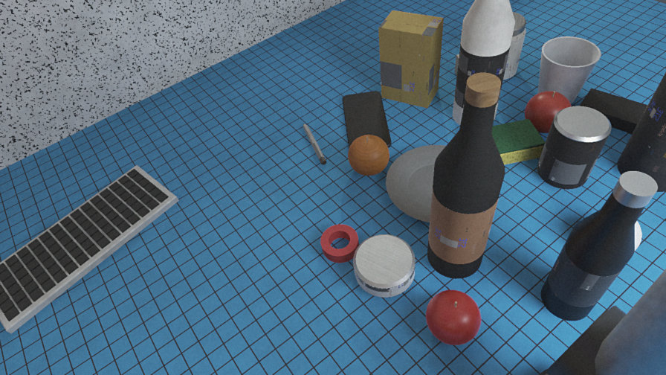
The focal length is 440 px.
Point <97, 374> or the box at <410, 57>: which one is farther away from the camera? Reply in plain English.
The box at <410, 57>, I'd say.
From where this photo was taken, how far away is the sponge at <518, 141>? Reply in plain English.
It's about 0.708 m away.
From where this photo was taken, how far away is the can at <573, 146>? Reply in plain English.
Somewhere near 0.611 m.
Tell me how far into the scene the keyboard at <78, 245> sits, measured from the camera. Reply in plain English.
It's about 0.707 m away.
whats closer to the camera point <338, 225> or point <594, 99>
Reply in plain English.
Point <338, 225> is in front.
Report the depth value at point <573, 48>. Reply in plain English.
The depth is 0.781 m.
